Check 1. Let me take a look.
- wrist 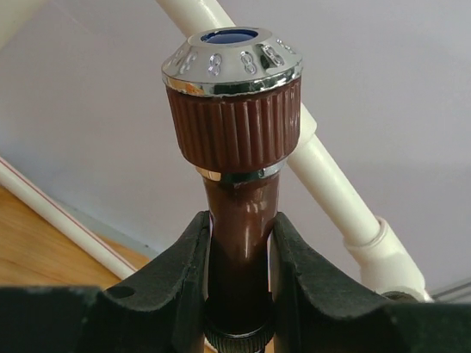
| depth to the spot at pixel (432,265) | 31.5in. |
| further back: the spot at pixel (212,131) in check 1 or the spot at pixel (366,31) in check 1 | The spot at pixel (366,31) in check 1. |
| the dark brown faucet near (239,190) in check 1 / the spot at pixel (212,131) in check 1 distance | 0.8in. |
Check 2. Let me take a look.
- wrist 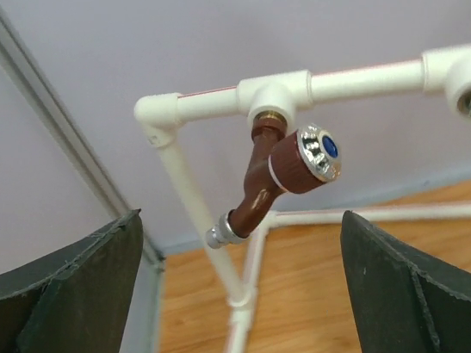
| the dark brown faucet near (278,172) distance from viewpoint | 8.5in. |
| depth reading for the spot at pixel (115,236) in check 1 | 24.2in. |
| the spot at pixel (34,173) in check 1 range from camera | 20.8in. |
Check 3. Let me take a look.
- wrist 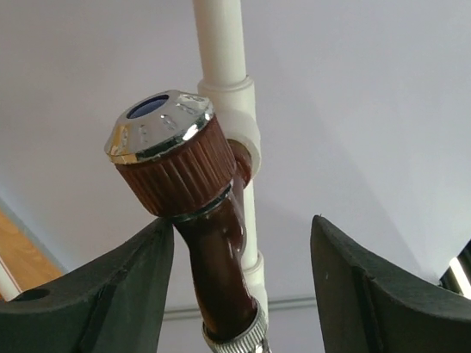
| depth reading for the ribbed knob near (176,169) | 4.4in. |
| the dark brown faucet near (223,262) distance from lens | 4.9in. |
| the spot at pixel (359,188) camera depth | 27.0in. |
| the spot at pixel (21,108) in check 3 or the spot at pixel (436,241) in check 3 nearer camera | The spot at pixel (21,108) in check 3. |
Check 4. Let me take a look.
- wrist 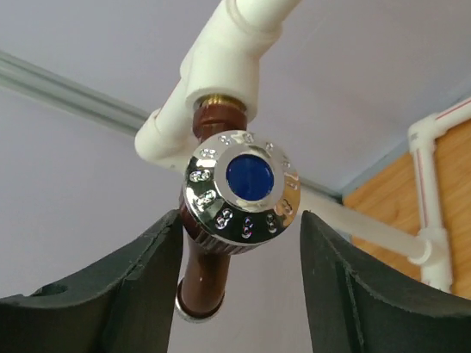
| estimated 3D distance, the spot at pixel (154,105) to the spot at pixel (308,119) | 9.3in. |
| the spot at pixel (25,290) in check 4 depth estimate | 15.2in. |
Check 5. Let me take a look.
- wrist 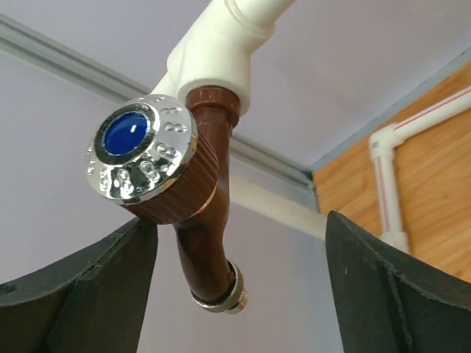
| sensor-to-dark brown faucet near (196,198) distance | 4.9in. |
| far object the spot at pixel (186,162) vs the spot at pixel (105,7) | The spot at pixel (105,7). |
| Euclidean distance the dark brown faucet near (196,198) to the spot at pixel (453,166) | 17.8in. |
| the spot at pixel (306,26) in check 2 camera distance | 20.4in. |
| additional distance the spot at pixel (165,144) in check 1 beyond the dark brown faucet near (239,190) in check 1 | 15.7in. |
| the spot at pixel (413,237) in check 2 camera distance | 23.7in. |
